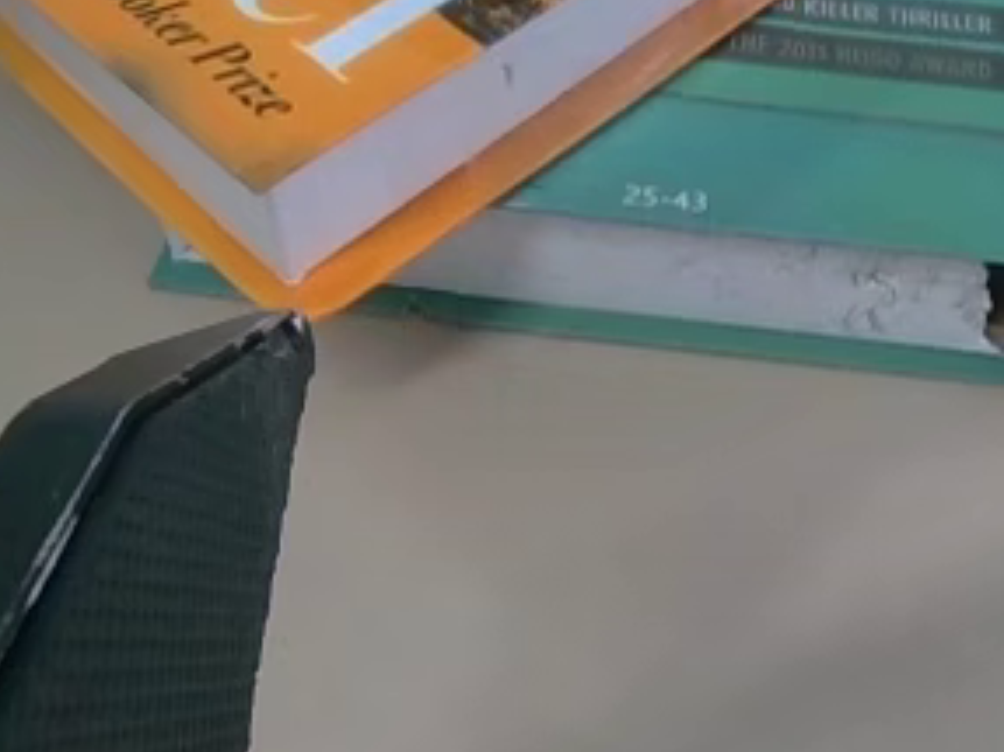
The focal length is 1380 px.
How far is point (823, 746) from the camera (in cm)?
17.5
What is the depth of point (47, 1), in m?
0.192
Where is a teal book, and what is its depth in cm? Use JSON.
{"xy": [879, 183], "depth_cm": 21.0}
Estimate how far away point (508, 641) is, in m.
0.185
